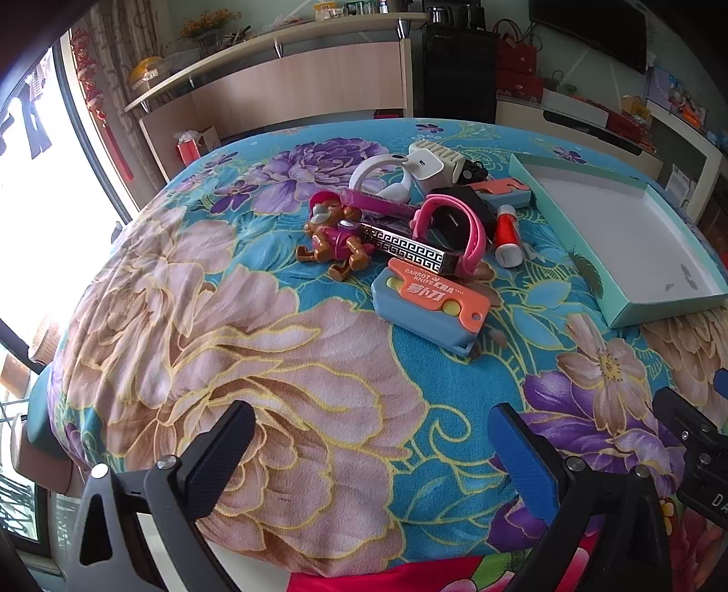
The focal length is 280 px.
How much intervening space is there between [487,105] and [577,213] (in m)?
1.18

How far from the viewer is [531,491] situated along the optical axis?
2.60 inches

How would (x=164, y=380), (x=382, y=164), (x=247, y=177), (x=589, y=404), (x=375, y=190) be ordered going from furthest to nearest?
1. (x=247, y=177)
2. (x=375, y=190)
3. (x=382, y=164)
4. (x=164, y=380)
5. (x=589, y=404)

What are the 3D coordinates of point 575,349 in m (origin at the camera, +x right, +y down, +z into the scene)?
(0.135, 0.018, 0.146)

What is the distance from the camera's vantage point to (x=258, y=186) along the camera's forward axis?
0.30m

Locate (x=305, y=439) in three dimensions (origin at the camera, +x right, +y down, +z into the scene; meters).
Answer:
(-0.034, 0.062, 0.136)

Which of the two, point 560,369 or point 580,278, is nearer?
point 560,369

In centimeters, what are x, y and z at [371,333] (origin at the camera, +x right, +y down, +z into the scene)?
(0.1, 0.7, 16.8)

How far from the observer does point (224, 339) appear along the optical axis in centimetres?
17.5

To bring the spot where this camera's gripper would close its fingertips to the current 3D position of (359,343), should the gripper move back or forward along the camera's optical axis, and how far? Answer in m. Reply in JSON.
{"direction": "forward", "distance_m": 0.034}

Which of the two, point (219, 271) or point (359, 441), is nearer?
point (359, 441)

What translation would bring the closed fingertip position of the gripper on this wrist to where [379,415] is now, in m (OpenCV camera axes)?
(0.006, 0.014, 0.010)

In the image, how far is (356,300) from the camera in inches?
7.20

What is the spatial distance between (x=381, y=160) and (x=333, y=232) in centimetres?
7.8

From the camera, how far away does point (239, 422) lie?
9.5 centimetres

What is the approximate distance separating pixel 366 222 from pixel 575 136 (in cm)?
159.0

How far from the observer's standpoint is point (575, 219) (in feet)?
0.73

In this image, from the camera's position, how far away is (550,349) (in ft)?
0.49

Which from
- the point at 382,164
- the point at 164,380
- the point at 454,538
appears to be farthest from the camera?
the point at 382,164

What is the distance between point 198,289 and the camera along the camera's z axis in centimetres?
20.7

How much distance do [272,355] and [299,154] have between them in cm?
32.6

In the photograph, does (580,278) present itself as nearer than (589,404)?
No

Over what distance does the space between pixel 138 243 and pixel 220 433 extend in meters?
0.33

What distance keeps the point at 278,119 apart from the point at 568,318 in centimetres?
166.7

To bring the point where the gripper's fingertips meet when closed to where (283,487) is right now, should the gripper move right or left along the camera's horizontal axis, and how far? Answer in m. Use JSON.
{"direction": "left", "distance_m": 0.044}

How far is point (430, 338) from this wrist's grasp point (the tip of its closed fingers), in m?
0.05

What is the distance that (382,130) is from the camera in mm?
373
